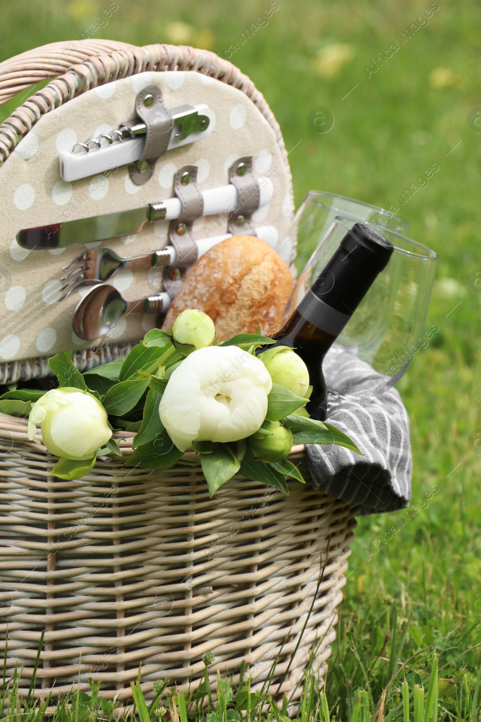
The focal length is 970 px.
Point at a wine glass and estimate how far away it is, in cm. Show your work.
Pixel: (375, 314)
Edge pixels: (365, 395), (385, 227)
Size in pixels = sqrt((385 - 365)^2 + (395 - 227)^2) = 169 px
Actual size: about 14.4 cm
Distance from the camera = focal length * actual size / size in pixels = 970 * 14.4 / 169 = 82.7 cm
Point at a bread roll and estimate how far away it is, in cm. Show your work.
Pixel: (236, 287)
Edge pixels: (171, 306), (289, 274)
Size in pixels = sqrt((289 - 171)^2 + (306 - 274)^2) = 122 px
Actual size: about 10.6 cm
Distance from the camera = focal length * actual size / size in pixels = 970 * 10.6 / 122 = 84.3 cm
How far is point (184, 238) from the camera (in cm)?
88.2
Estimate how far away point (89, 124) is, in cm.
79.9
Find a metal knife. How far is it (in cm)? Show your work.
Pixel: (129, 219)
Edge pixels: (19, 242), (272, 188)
Size in pixels = sqrt((272 - 19)^2 + (242 - 188)^2) = 259 px
Actual size: about 22.1 cm
Distance from the camera = focal length * actual size / size in pixels = 970 * 22.1 / 259 = 82.8 cm
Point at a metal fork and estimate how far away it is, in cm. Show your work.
Pixel: (106, 267)
Edge pixels: (61, 277), (169, 253)
Size in pixels = sqrt((169 - 61)^2 + (277 - 253)^2) = 111 px
Actual size: about 9.5 cm
Distance from the camera = focal length * actual size / size in pixels = 970 * 9.5 / 111 = 83.0 cm
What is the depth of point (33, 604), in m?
0.703
